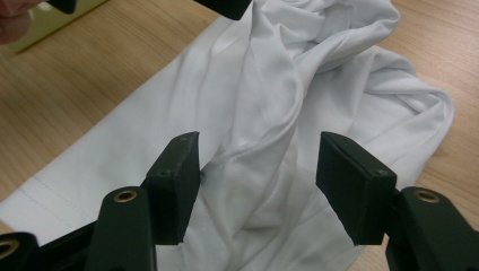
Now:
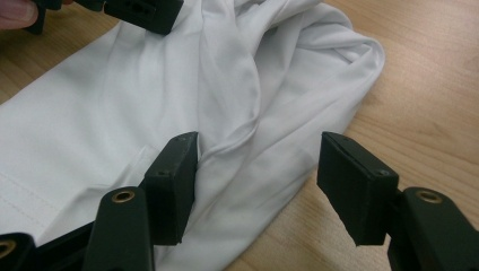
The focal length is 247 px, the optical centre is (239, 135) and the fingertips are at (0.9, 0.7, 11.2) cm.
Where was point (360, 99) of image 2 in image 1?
[430, 156]
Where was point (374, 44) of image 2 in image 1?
[442, 95]
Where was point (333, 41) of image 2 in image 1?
[397, 87]
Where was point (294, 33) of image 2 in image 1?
[362, 77]
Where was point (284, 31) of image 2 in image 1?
[352, 74]
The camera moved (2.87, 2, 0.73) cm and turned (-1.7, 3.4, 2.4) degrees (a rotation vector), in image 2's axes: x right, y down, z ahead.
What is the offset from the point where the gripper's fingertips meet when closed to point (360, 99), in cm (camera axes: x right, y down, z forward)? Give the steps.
Match in image 1: (430, 156)
Lens distortion: small
Without the rotation = (430, 156) rotated by (1.7, -3.4, -2.4) degrees = (408, 141)
Parallax in x = 408 − 360 = 48 px
Pixels from centre = 408 − 239 = 169 px
Depth = (focal length × move right − pixels from centre × move ahead) ÷ parallax = (247 × 2.87 − 169 × 0.73) ÷ 48 = (708.89 − 123.37) ÷ 48 = 585.52 ÷ 48 = 12.2 cm
Right of the camera = (x − centre x) × depth ÷ focal length = (360 − 239) × 12.2 ÷ 247 = 6.0 cm
Down from the camera = (y − centre y) × depth ÷ focal length = (99 − 135) × 12.2 ÷ 247 = -1.8 cm
From the fingertips = (right, down, depth) − fingertips = (6.0, -1.8, 12.2) − (0.9, 0.7, 11.2) = (5.1, -2.5, 1.0) cm
Between the fingers? no
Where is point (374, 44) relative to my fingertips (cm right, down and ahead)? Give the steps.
Match in image 1: (442, 95)
Lens distortion: small
Without the rotation = (442, 95) rotated by (1.7, -3.4, -2.4) degrees = (418, 82)
Parallax in x = 418 − 374 = 44 px
Pixels from centre = 418 − 239 = 179 px
Depth = (focal length × move right − pixels from centre × move ahead) ÷ parallax = (247 × 2.87 − 179 × 0.73) ÷ 44 = (708.89 − 130.67) ÷ 44 = 578.22 ÷ 44 = 13.1 cm
Right of the camera ≈ 7.3 cm
Down from the camera ≈ -4.9 cm
From the fingertips = (right, down, depth) − fingertips = (7.3, -4.9, 13.1) − (0.9, 0.7, 11.2) = (6.4, -5.6, 1.9) cm
Between the fingers? no
